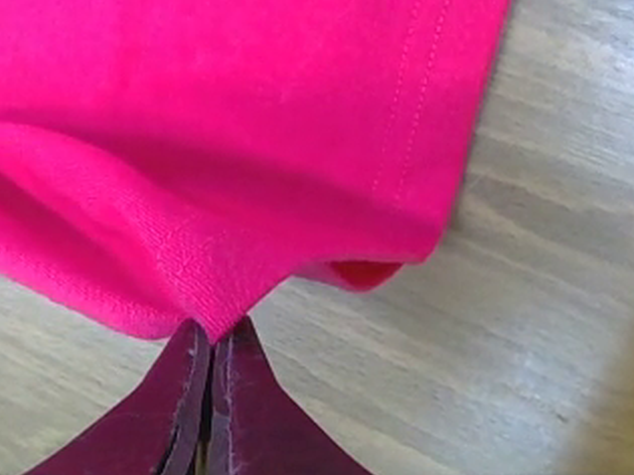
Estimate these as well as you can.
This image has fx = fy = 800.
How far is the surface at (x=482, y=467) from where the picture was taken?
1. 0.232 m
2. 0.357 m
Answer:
1
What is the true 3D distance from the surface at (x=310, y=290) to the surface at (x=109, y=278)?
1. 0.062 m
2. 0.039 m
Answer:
1
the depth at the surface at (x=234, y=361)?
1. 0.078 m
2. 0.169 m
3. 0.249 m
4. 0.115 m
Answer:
4
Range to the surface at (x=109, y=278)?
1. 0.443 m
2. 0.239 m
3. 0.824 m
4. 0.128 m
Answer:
2
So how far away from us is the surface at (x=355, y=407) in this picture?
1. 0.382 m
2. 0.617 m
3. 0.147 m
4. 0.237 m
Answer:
4
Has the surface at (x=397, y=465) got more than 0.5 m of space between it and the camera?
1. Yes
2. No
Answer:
2
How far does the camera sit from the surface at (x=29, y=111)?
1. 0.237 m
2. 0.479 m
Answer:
1
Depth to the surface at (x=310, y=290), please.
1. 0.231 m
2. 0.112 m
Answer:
1
